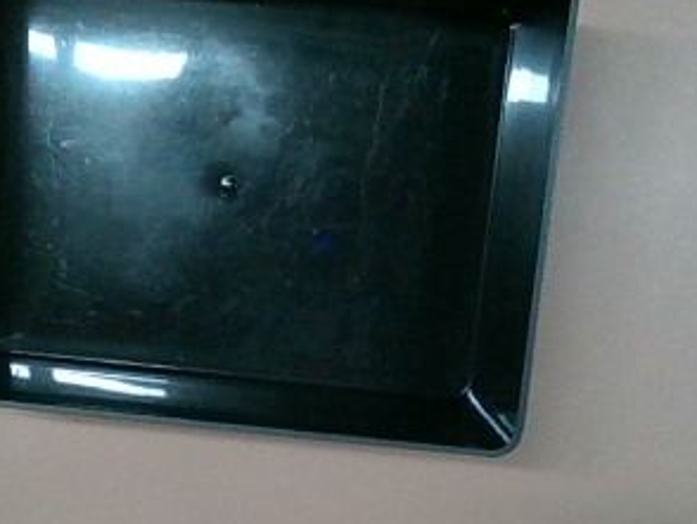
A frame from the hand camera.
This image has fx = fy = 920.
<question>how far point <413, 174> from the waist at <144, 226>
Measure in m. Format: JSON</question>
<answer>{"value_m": null}</answer>
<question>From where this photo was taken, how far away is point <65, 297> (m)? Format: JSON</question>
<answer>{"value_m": 0.537}</answer>
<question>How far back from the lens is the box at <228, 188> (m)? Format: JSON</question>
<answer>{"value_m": 0.537}</answer>
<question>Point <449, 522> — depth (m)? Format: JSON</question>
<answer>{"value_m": 0.545}</answer>
